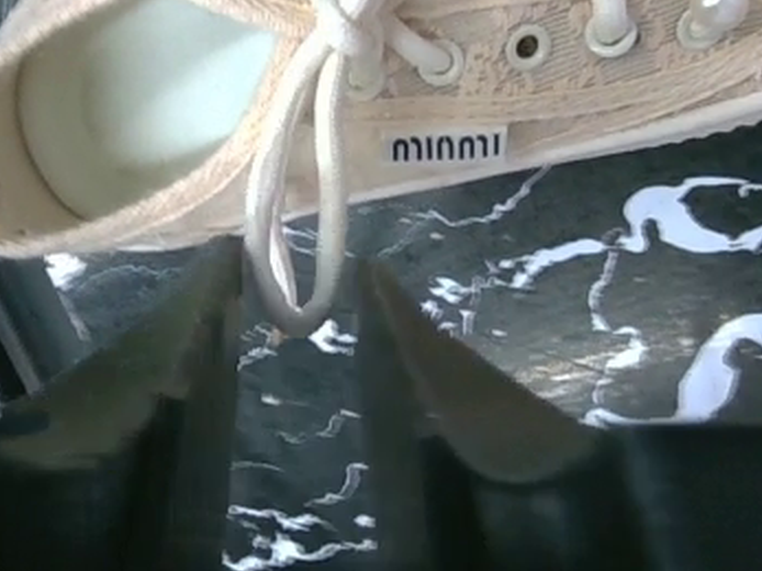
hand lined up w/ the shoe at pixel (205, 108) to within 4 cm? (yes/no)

yes

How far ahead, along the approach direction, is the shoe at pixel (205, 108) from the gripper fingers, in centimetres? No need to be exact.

roughly 4 cm

